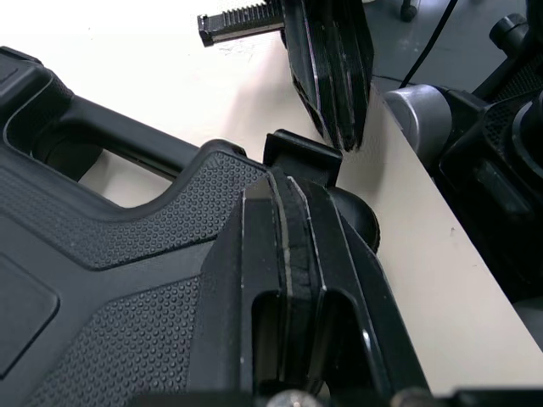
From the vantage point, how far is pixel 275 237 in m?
0.064

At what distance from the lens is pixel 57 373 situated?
0.080 m

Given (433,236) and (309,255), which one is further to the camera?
(433,236)

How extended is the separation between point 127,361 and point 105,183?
12.6cm

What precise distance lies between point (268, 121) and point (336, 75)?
7.2 cm

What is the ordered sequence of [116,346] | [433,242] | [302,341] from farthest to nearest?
[433,242], [116,346], [302,341]

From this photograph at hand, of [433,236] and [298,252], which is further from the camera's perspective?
[433,236]

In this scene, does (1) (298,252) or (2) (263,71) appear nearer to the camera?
(1) (298,252)

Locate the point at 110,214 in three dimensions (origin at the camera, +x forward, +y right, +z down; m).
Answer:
(0.107, -0.052, 0.004)

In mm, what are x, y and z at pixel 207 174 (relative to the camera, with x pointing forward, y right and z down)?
(110, -21, -9)

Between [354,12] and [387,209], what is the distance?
0.286ft

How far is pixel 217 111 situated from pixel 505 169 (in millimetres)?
214

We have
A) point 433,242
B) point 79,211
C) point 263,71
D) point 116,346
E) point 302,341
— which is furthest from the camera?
point 263,71

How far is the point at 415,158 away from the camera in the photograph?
0.567 ft

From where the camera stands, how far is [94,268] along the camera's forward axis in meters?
0.095

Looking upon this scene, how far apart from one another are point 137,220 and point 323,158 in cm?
6.7

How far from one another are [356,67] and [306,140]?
39mm

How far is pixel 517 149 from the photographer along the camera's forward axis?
237 mm

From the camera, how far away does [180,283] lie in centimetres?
8.8

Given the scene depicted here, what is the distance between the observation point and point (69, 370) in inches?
3.15

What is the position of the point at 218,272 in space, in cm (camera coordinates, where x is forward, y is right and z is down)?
(6.2, -1.0, 1.3)

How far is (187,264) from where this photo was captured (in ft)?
0.300

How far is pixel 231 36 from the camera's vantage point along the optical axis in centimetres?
19.0
